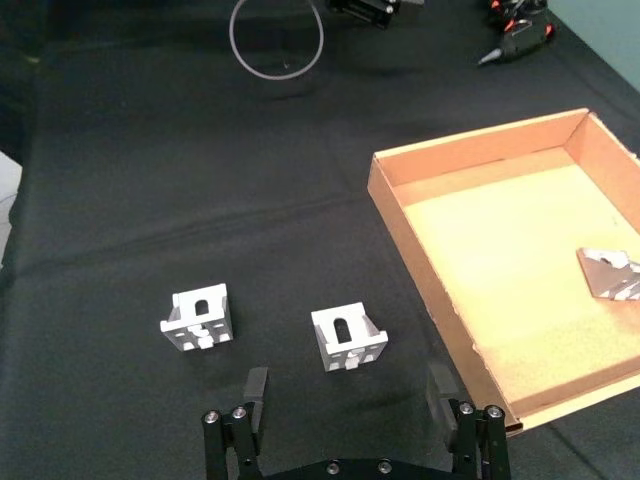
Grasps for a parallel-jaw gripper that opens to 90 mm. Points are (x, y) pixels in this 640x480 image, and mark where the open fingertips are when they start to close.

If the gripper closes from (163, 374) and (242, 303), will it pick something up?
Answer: No

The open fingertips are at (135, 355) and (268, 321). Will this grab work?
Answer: Yes

